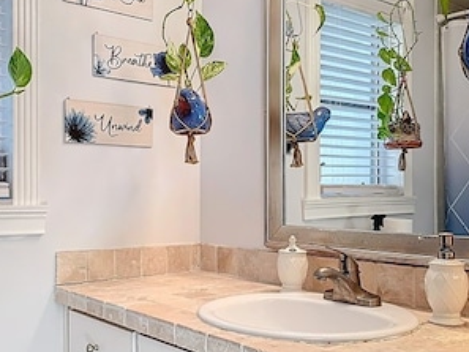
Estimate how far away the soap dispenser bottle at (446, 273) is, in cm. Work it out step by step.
Edges: (447, 231), (446, 326)
True span ≈ 20.9 cm
Span in pixels = sqrt((447 - 446)^2 + (326 - 231)^2) = 95 px
Focal length ≈ 570 px
Depth = focal length * true span / span in pixels = 570 * 20.9 / 95 = 125.4 cm
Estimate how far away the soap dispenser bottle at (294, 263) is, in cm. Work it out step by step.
Edges: (292, 235), (292, 291)
True span ≈ 16.4 cm
Span in pixels = 291 - 235 = 56 px
Depth = focal length * true span / span in pixels = 570 * 16.4 / 56 = 166.9 cm
